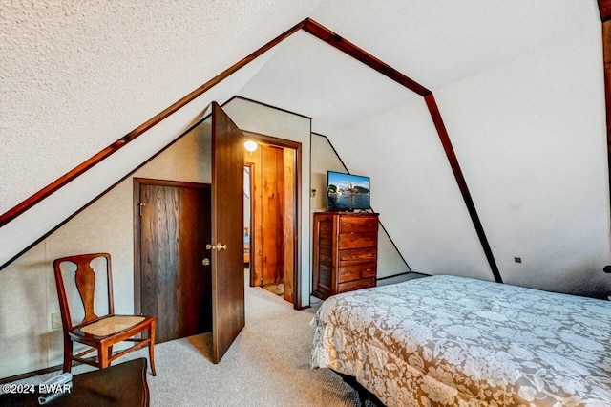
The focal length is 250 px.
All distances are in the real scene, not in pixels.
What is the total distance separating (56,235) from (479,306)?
3341mm

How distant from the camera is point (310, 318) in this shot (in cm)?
315

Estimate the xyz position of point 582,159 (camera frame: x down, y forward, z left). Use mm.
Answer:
(-372, 2127, -2325)

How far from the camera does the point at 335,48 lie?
6.68ft

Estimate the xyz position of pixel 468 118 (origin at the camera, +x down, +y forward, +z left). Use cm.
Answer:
(-84, 251, -161)

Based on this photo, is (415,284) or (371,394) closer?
(371,394)

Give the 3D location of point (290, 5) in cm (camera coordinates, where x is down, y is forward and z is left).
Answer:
(-104, 134, 8)

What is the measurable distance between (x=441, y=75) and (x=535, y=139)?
101cm

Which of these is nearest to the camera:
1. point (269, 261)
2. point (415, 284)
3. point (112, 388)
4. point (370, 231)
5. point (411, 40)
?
point (112, 388)

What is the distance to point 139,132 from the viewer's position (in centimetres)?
144

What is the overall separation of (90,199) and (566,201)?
431cm

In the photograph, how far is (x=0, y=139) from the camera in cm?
62

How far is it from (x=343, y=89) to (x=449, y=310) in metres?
2.27

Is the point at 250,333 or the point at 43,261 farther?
the point at 250,333

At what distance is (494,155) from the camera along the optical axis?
2.57 meters

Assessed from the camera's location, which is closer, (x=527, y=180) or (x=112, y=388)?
(x=112, y=388)

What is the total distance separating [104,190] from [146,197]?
34 cm

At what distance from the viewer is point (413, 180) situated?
3504mm

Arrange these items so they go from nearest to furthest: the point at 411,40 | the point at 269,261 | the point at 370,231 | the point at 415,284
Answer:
the point at 411,40, the point at 415,284, the point at 370,231, the point at 269,261

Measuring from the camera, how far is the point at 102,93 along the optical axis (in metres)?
0.77

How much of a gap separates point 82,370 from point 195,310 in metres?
0.95

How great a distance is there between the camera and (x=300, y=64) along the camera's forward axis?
90.0 inches

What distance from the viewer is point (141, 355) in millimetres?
2350
